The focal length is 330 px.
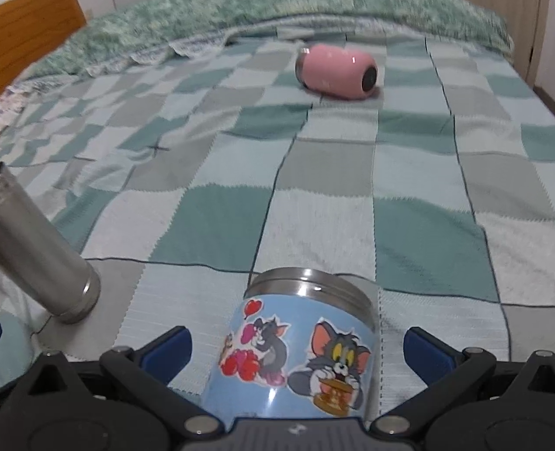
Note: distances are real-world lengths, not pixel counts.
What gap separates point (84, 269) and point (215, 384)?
0.192m

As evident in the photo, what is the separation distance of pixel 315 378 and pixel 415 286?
13.2 cm

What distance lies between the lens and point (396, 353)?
0.188 m

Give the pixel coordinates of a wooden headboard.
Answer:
[5, 46]

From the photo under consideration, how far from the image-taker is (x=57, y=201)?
0.372 metres

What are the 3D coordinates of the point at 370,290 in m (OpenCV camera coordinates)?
(0.066, 0.046, 0.222)

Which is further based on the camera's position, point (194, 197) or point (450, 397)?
point (194, 197)

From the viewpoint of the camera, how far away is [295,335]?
0.134 metres

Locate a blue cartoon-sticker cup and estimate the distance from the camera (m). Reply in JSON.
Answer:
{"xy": [298, 344], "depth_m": 0.131}

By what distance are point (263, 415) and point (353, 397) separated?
0.135 ft

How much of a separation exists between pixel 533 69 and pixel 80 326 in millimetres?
2497

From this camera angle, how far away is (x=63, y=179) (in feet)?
1.292

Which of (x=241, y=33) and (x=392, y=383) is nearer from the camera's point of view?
(x=392, y=383)

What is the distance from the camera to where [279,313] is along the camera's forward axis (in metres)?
0.144

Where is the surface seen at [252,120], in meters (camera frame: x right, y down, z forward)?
(-0.036, -0.147, 0.440)

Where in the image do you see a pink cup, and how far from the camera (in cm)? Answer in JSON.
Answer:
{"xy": [338, 73], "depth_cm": 43.9}

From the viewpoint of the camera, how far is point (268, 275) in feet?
0.548

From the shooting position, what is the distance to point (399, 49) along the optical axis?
636 mm

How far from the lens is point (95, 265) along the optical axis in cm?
28.7

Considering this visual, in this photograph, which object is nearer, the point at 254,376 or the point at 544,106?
the point at 254,376

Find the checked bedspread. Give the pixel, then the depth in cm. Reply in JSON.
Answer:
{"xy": [386, 182], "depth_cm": 31.2}
